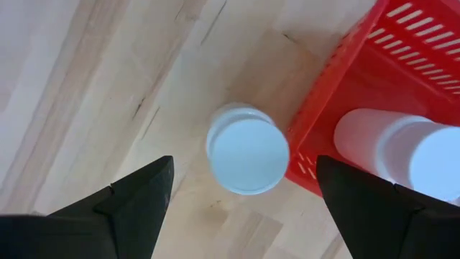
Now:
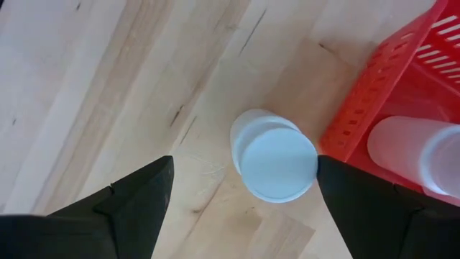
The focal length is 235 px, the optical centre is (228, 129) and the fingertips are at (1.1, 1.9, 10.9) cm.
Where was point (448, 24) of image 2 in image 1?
[405, 12]
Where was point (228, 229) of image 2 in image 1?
[194, 222]
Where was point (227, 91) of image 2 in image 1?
[189, 83]
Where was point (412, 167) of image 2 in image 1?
[369, 157]
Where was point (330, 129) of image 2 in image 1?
[294, 119]
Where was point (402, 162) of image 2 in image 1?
[362, 152]
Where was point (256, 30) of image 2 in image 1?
[217, 21]
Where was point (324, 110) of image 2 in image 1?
[289, 101]
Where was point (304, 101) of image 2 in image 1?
[268, 92]
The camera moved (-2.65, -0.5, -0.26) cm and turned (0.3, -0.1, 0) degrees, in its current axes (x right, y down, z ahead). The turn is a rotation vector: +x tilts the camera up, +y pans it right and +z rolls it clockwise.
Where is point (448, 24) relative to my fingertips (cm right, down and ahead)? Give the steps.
In image 1: (405, 12)
Lens distortion: small
With the camera's turn undone = (405, 12) rotated by (-0.3, 0.1, 0) degrees = (405, 13)
Parallax in x = 405 − 448 = -43 px
Pixels from centre = 405 − 228 = 177 px
Depth = (focal length × move right − pixels from centre × move ahead) ÷ parallax = (235 × (-2.65) − 177 × (-0.26)) ÷ (-43) = (-622.75 − (-46.02)) ÷ (-43) = -576.73 ÷ (-43) = 13.4 cm
Right of the camera ≈ 12.7 cm
Down from the camera ≈ -6.0 cm
Offset = (right, down, depth) − fingertips = (12.7, -6.0, 13.4) − (1.1, 1.9, 10.9) = (11.6, -7.9, 2.5) cm
Would the fingertips close on that exact spot? no
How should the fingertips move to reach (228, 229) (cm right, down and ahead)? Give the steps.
In image 1: (194, 222)
Lens distortion: small
With the camera's turn undone = (194, 222) rotated by (-0.3, 0.1, 0) degrees = (194, 223)
Parallax in x = 194 − 228 = -34 px
Pixels from centre = 194 − 228 = -34 px
Depth = (focal length × move right − pixels from centre × move ahead) ÷ parallax = (235 × (-2.65) − (-34) × (-0.26)) ÷ (-34) = (-622.75 − 8.84) ÷ (-34) = -631.59 ÷ (-34) = 18.6 cm
Right of the camera = (x − centre x) × depth ÷ focal length = (228 − 228) × 18.6 ÷ 235 = 0.0 cm
Down from the camera = (y − centre y) × depth ÷ focal length = (229 − 129) × 18.6 ÷ 235 = 7.9 cm
Offset = (right, down, depth) − fingertips = (0.0, 7.9, 18.6) − (1.1, 1.9, 10.9) = (-1.1, 6.0, 7.7) cm
Would the fingertips close on that exact spot? no
